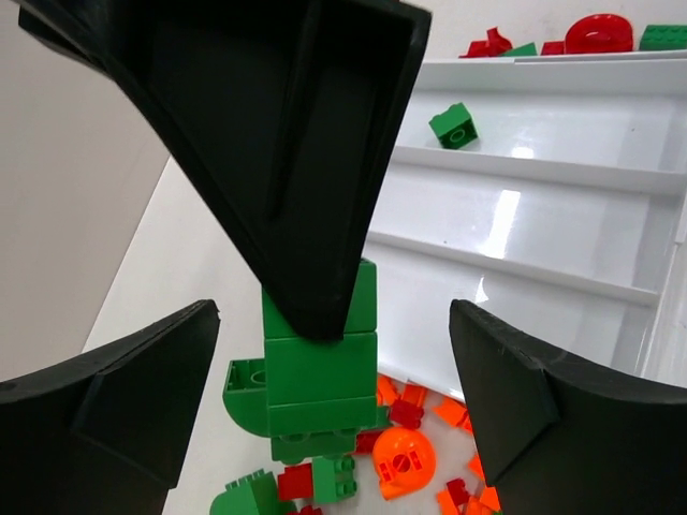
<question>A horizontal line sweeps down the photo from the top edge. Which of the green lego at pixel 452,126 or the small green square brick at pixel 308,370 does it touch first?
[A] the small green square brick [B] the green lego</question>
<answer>[B]</answer>
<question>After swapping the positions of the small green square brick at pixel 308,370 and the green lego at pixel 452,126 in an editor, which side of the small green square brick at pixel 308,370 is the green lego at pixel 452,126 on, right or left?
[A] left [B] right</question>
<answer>[A]</answer>
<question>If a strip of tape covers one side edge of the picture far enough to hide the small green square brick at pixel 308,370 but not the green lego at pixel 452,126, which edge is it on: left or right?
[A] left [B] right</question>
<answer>[A]</answer>
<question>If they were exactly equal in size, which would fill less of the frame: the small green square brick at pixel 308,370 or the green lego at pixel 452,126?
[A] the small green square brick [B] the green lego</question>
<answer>[B]</answer>
